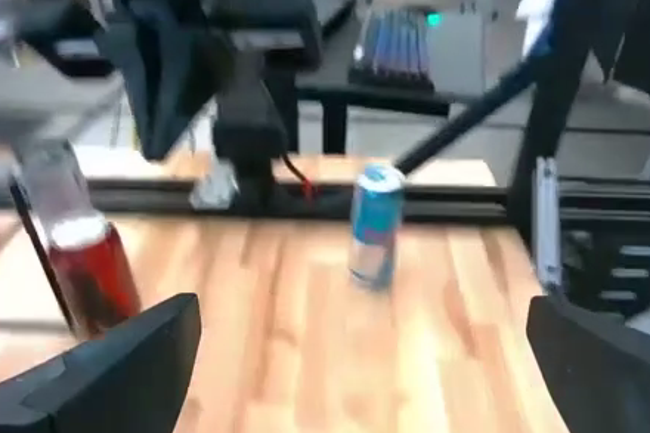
**In image coordinates where x increases rightward, what sign, negative or positive, does the horizontal displacement from the red can located at (86, 247) to the silver-and-blue can located at (374, 212) have?
(A) positive (B) negative**
A

**Suppose the red can located at (86, 247) moved straight down the image without any sideways drift. Would it end up in the left half of the frame?
(A) yes (B) no**
A

